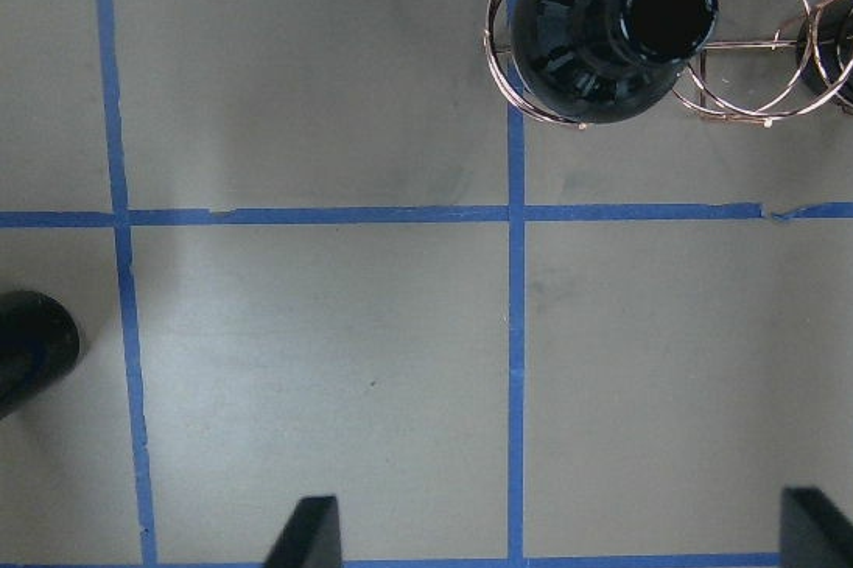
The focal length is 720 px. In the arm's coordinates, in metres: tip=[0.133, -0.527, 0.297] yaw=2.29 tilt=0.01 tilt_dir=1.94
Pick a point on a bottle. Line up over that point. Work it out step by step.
Bottle: pixel (614, 16)
Where the gripper would land: (518, 288)
Offset right in the picture ≈ 0.019 m
Offset up in the picture ≈ 0.115 m
Picture right, in the arm's axes = (cos(yaw), sin(yaw)) = (cos(2.29), sin(2.29)) = (-0.659, 0.752)
Picture up, in the arm's axes = (-sin(yaw), cos(yaw)) = (-0.752, -0.659)
Move = offset right · picture right + offset up · picture up = 0.019 · (-0.659, 0.752) + 0.115 · (-0.752, -0.659) = (-0.099, -0.061) m
Goal = tip + move = (0.133, -0.527) + (-0.099, -0.061) = (0.034, -0.588) m
Distance to move = √((-0.099)² + (-0.061)²) = 0.116 m
Lined up before moving (within 0.02 m)? 0.116 ≥ 0.02, so no
